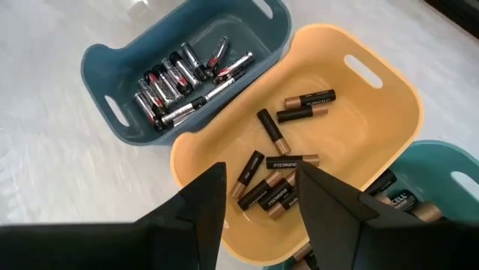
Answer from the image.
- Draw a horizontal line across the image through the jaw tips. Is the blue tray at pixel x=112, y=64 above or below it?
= Above
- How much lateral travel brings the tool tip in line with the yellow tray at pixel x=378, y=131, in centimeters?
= right: 9.8
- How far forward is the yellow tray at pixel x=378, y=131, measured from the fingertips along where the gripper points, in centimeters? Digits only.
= 8.1
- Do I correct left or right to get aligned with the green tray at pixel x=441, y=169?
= right
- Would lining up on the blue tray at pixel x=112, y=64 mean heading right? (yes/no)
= No
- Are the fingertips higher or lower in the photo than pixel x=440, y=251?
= Higher
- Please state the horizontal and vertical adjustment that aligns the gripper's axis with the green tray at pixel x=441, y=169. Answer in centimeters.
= right: 12.3; down: 2.2
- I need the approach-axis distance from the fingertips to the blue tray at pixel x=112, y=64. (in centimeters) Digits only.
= 12.5
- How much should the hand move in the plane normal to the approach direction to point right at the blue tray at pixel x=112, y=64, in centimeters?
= left: 12.2; up: 3.8
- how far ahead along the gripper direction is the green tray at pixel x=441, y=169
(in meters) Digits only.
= 0.044
